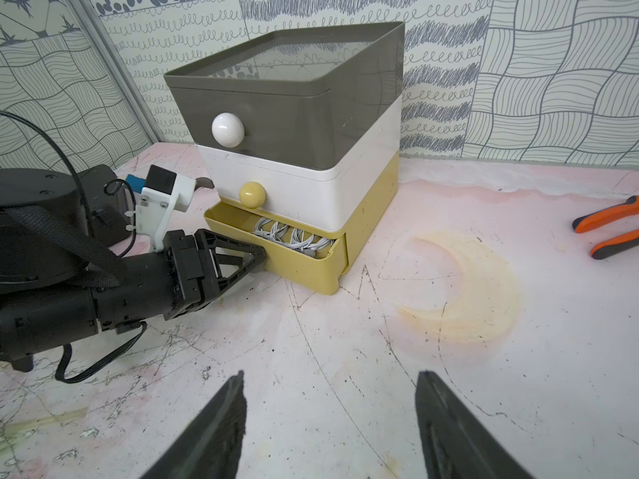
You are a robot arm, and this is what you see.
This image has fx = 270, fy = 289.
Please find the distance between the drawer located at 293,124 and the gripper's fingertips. 18.9 cm
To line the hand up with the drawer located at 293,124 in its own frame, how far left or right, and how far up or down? 3.2 cm left, then 6.4 cm up
